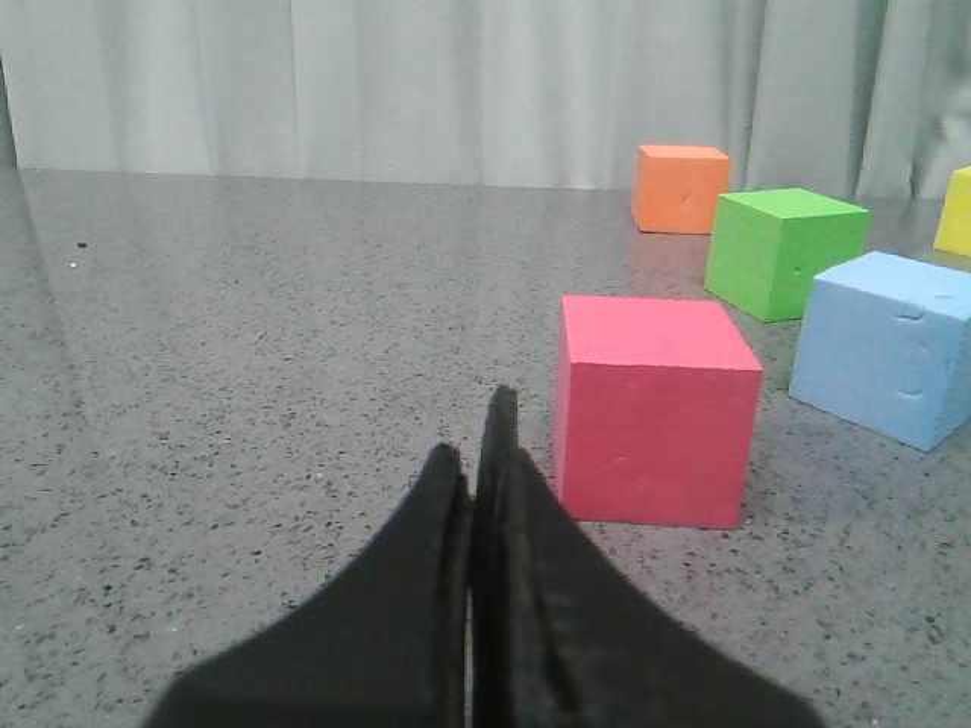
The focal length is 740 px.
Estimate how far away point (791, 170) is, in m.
0.733
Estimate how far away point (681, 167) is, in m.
0.577
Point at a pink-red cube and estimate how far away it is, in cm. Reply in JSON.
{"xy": [659, 378], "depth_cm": 23.4}
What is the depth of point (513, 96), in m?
0.725
